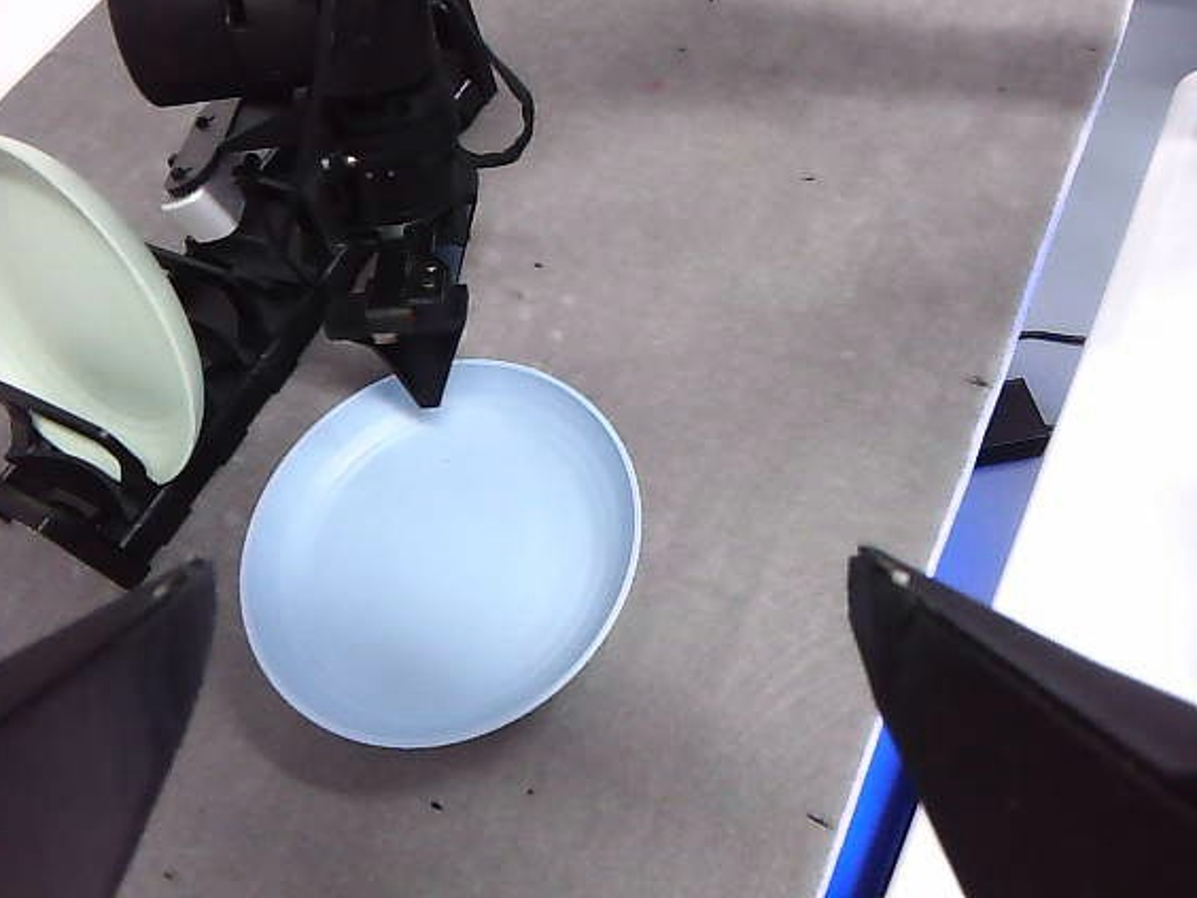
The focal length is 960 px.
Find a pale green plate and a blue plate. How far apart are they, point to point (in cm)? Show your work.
Pale green plate: at (54, 294), depth ~ 51.8 cm
Blue plate: at (444, 559), depth ~ 48.1 cm
Offset in the image plane ~ 25.2 cm
Depth offset = 51.8 - 48.1 = 3.7 cm
Distance = sqrt(offset in the image plane**2 + depth offset**2) = sqrt(25.2**2 + 3.7**2) = 25.5 cm
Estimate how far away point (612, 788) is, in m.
0.409
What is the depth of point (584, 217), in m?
0.585
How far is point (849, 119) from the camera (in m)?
0.579
